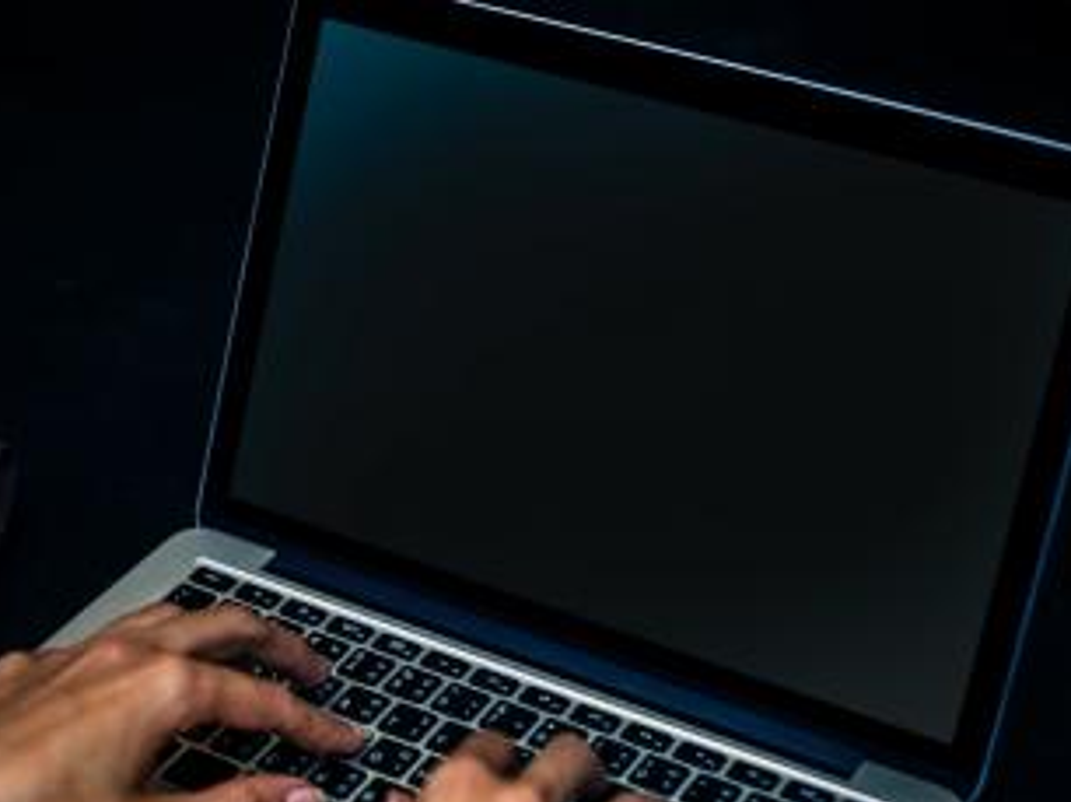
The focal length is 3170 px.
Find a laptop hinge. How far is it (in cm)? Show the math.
Location: (568, 660)
Edge pixels: (274, 555), (855, 765)
Apparent span = √((855 − 274)² + (765 − 555)²) = 618 px
Actual span ≈ 22.9 cm
Depth = focal length × actual span ÷ apparent span = 3170 × 22.9 ÷ 618 = 117.5 cm
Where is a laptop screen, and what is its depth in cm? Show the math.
Location: (656, 365)
Edge pixels: (278, 239), (1020, 485)
Apparent span = √((1020 − 278)² + (485 − 239)²) = 782 px
Actual span ≈ 28.4 cm
Depth = focal length × actual span ÷ apparent span = 3170 × 28.4 ÷ 782 = 115.1 cm
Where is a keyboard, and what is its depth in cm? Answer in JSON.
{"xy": [530, 712], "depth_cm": 116.1}
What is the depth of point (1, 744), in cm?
109.6
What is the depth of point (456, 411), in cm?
118.7
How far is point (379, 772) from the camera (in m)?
1.139
